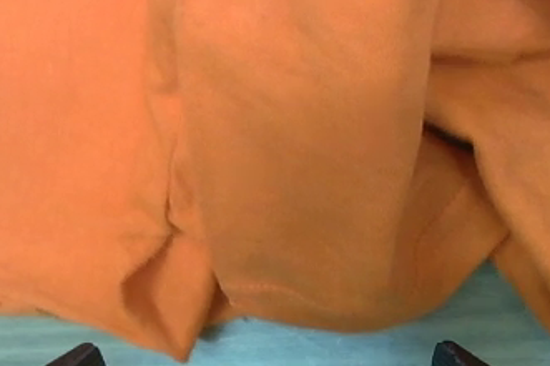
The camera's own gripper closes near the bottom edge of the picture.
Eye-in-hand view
Do we move right or left to line up with the orange cloth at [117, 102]?
a: right
b: left
Answer: b
Along the approach axis only, how far from the fingertips to the orange cloth?
a: 10 cm
b: 7 cm
Answer: a
